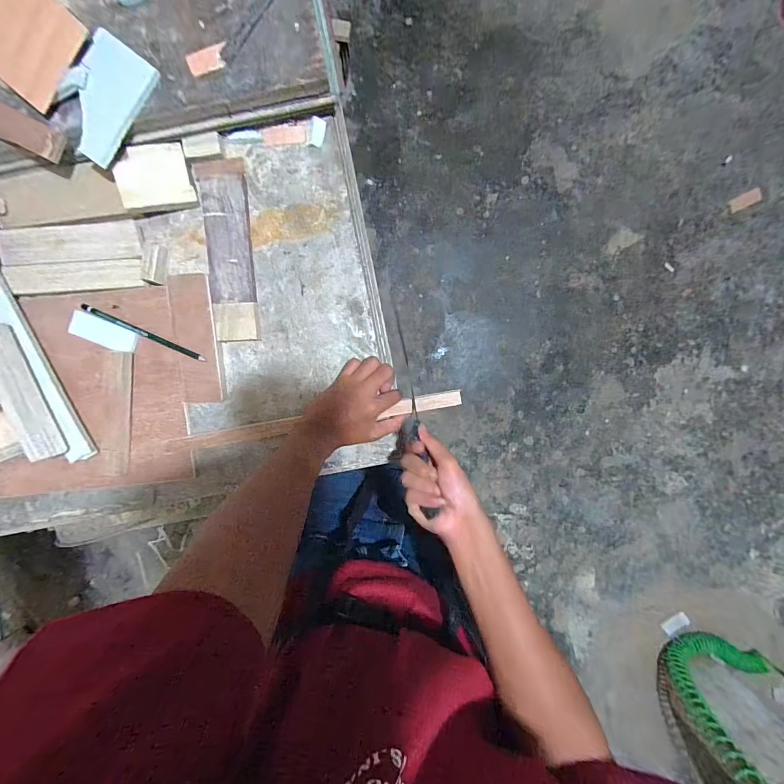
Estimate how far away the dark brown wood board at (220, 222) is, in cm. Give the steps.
Edge pixels: (216, 159), (238, 303)
Real span parallel to the image plane: about 17.8 cm
Apparent span = sqrt((238 - 216)^2 + (303 - 159)^2) = 146 px
Focal length: about 370 px
Distance = focal length * real span / apparent span = 370 * 17.8 / 146 = 45.1 cm
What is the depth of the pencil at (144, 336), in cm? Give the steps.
Edge pixels: (80, 306), (204, 360)
Real span parallel to the image plane: about 16.8 cm
Apparent span = sqrt((204 - 80)^2 + (360 - 306)^2) = 135 px
Distance = focal length * real span / apparent span = 370 * 16.8 / 135 = 46.0 cm
